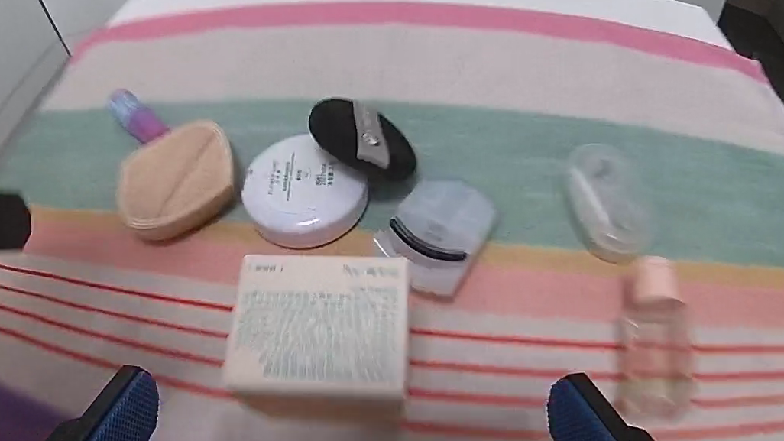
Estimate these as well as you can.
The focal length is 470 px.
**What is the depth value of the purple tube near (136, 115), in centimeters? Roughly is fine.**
Close to 25 centimeters.

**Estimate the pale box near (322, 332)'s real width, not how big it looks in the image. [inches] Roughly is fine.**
It measures about 2 inches.

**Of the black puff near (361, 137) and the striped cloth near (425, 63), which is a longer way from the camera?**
The farther one is the striped cloth.

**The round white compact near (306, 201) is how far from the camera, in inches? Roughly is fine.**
8 inches from the camera.

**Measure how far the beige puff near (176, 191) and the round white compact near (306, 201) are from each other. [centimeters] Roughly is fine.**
That's roughly 6 centimeters.

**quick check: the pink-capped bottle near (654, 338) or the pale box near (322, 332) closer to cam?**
The pale box is closer.

